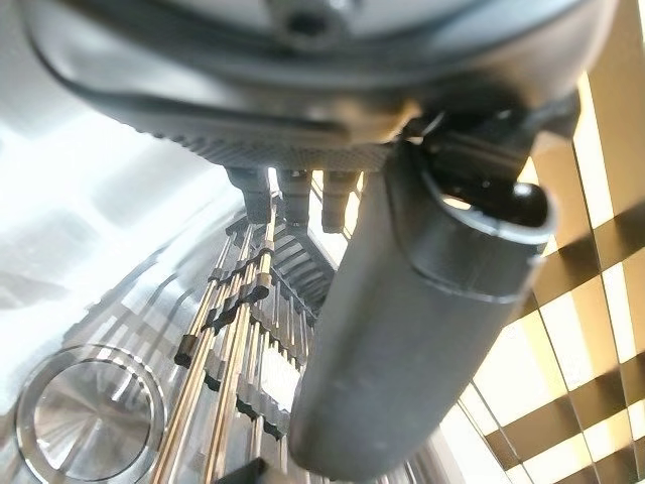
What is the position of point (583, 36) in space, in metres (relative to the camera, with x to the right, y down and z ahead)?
(0.036, -0.032, 0.044)

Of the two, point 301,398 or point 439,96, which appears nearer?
point 439,96

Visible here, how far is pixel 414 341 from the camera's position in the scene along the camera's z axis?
0.061 metres

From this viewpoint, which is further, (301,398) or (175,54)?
(301,398)

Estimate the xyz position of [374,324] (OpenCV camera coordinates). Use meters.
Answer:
(0.008, 0.014, 0.063)

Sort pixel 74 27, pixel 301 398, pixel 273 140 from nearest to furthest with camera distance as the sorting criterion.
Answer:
pixel 74 27, pixel 273 140, pixel 301 398

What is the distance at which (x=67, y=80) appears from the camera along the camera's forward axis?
4.9 cm

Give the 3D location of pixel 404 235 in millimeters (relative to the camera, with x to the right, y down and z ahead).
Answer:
(12, -4, 52)

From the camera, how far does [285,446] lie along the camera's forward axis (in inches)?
9.71

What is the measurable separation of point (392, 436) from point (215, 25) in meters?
0.091

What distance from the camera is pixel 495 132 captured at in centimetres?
5.2

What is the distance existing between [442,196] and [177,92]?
0.049 metres

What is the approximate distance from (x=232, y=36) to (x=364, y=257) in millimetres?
42

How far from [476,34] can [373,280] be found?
4.2cm

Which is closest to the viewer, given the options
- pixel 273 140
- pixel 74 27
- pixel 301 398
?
pixel 74 27

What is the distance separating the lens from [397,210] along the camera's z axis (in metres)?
0.053

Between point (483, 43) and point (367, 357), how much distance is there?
0.059 metres

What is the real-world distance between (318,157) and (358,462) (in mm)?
83

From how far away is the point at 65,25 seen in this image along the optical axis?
0.137 feet

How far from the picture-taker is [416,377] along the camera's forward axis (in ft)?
0.218

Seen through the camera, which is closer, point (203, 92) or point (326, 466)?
point (203, 92)

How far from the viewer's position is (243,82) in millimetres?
50

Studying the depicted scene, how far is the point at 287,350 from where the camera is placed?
0.344 metres
